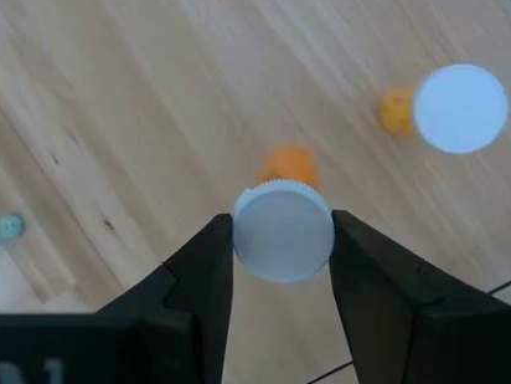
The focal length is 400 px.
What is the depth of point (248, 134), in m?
0.184
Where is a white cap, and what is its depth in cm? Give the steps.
Location: (282, 211)
Endpoints: (283, 180), (283, 281)
Apparent size = 281 − 180 = 101 px
Real size ≈ 2.7 cm
Depth = focal length × real size / apparent size = 400 × 2.7 / 101 = 10.7 cm
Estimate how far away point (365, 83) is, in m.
0.175
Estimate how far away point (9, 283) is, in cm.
37.5
